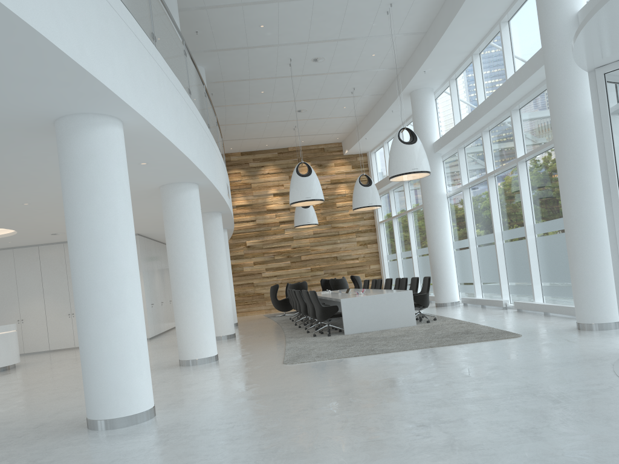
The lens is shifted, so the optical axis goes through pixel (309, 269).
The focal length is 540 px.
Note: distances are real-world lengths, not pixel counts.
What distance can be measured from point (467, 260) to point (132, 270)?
37.3 ft

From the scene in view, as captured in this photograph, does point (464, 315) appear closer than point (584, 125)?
No

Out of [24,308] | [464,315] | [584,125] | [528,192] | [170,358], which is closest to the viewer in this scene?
[584,125]

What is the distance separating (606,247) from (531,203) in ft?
11.9

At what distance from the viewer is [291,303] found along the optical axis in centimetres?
1803

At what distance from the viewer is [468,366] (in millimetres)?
6223

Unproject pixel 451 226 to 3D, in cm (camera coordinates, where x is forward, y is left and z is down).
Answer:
(1581, -420, -125)

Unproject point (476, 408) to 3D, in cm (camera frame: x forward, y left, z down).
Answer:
(443, -138, 116)

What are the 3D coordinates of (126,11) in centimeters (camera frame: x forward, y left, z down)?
(542, 186, -261)

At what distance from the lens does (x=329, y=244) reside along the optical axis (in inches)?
874

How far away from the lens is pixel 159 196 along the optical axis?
1009 centimetres

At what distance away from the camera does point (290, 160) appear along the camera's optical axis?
2214 centimetres

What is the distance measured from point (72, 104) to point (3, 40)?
132cm

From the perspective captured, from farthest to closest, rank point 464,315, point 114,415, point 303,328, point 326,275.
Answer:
point 326,275 > point 303,328 > point 464,315 > point 114,415

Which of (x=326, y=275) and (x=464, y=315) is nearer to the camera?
(x=464, y=315)

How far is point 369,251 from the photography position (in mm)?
22331

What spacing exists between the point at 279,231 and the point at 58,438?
17253mm

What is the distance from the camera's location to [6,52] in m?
3.85

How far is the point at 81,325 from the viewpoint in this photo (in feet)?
17.3

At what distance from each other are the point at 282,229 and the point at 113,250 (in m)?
16.8

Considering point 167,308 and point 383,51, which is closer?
point 383,51

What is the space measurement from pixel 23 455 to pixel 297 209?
15.0 m

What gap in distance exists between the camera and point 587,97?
769 cm
